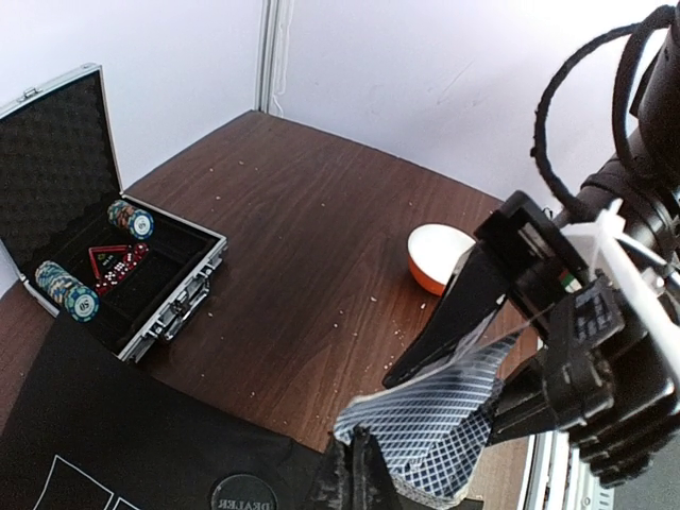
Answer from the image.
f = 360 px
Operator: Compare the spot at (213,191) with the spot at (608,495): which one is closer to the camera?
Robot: The spot at (608,495).
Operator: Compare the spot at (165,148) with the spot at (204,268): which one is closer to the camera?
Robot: The spot at (204,268).
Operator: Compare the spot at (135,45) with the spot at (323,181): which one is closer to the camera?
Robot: The spot at (135,45).
